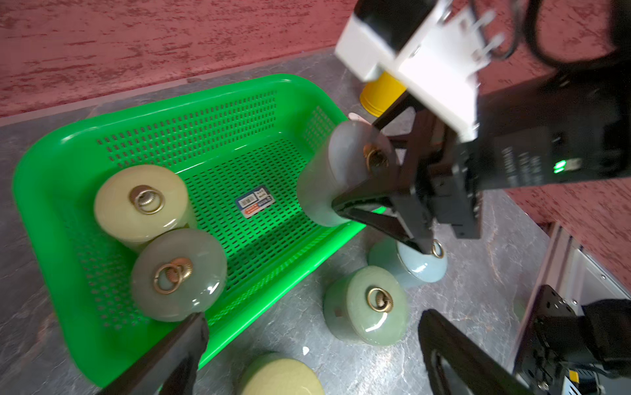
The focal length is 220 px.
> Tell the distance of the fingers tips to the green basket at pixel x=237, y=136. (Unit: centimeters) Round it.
34 cm
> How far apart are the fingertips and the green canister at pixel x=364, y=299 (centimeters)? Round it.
17 cm
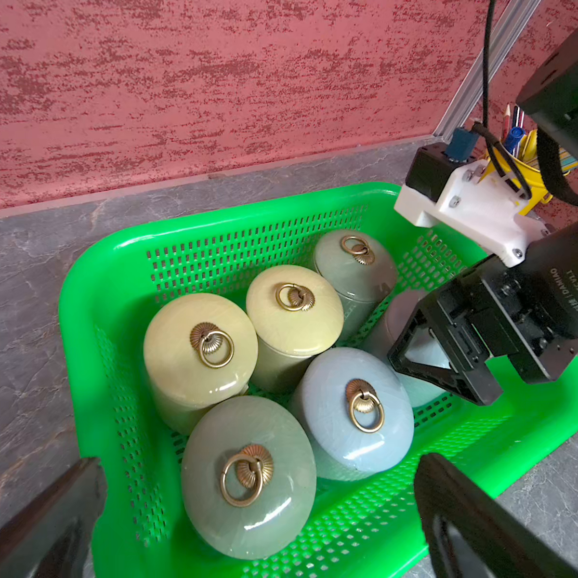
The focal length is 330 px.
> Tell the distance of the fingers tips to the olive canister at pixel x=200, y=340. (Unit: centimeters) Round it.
13 cm
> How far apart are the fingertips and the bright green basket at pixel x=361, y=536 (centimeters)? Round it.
14 cm
